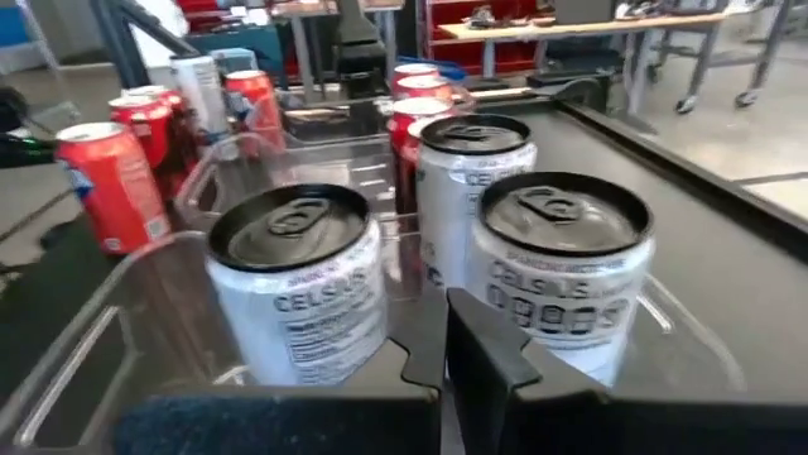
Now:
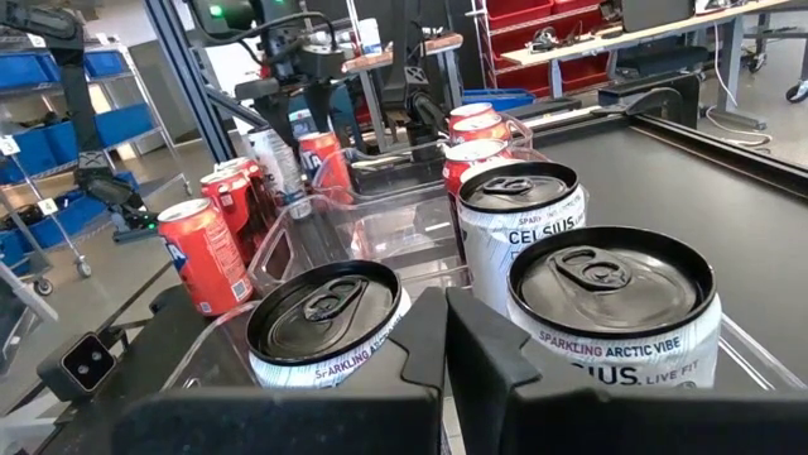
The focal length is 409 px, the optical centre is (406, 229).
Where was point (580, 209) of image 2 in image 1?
[531, 160]
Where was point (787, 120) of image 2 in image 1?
[673, 129]
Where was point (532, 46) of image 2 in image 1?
[470, 21]
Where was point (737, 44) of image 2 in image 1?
[644, 55]
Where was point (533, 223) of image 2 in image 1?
[491, 166]
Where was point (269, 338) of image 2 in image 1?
[231, 248]
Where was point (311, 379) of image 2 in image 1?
[283, 287]
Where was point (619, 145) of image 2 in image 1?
[544, 125]
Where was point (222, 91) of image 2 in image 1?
[137, 6]
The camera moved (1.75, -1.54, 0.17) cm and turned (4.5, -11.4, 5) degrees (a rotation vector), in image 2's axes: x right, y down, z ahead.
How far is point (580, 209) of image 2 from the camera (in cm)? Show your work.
In image 1: (531, 160)
Lens distortion: small
Without the rotation = (531, 160) rotated by (-4.5, 11.4, -5) degrees = (619, 173)
Disparity in x = 619 − 580 = 39 px
Pixels from centre = 619 − 406 = 213 px
Depth = (focal length × move right − pixels from centre × move ahead) / disparity = (409 × 1.75 − 213 × 0.17) / 39 = (715.75 − 36.21) / 39 = 679.54 / 39 = 17.4 cm
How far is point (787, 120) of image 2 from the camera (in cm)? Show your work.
In image 1: (673, 129)
Lens distortion: small
Without the rotation = (673, 129) rotated by (-4.5, 11.4, -5) degrees = (790, 119)
Disparity in x = 790 − 787 = 3 px, too small to triangulate
Depth ≈ 272.5 cm
